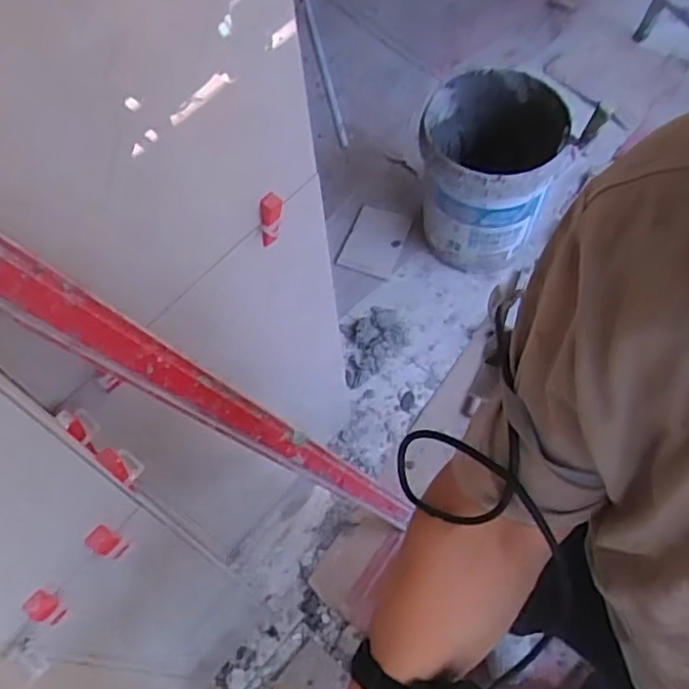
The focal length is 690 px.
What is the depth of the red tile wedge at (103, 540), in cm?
61.7
